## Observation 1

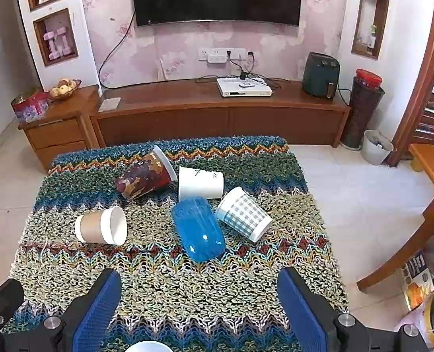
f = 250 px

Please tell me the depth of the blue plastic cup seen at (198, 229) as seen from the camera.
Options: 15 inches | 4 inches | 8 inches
15 inches

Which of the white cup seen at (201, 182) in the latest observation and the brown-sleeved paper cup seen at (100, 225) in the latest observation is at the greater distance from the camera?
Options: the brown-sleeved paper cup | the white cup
the white cup

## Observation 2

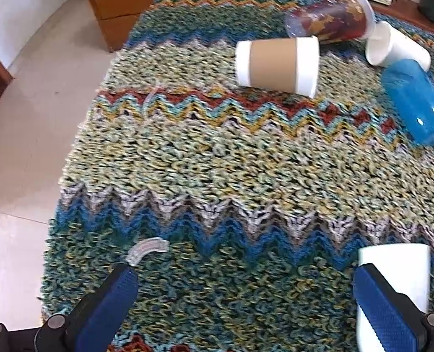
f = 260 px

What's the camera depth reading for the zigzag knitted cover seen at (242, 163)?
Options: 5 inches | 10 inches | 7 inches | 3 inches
10 inches

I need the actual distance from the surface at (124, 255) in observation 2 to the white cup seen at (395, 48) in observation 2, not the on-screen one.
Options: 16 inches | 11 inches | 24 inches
16 inches

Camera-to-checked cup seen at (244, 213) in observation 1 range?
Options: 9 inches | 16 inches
16 inches

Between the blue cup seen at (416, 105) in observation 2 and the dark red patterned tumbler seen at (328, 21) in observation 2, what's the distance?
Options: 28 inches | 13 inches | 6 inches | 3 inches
6 inches

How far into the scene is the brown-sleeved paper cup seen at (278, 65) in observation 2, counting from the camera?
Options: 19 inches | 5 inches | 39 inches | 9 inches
9 inches

